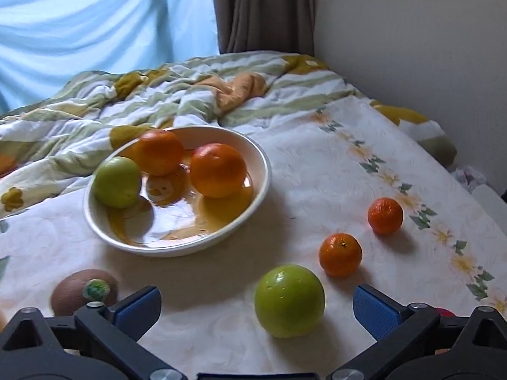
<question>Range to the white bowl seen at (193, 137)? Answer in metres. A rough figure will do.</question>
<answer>0.37 m</answer>
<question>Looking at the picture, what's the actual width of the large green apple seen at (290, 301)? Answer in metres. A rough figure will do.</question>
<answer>0.05 m</answer>
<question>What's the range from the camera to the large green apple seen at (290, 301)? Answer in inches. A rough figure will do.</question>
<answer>8 in</answer>
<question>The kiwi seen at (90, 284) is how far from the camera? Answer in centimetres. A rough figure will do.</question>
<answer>21 cm</answer>
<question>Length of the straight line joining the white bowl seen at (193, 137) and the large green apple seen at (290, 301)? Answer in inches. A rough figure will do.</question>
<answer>10 in</answer>
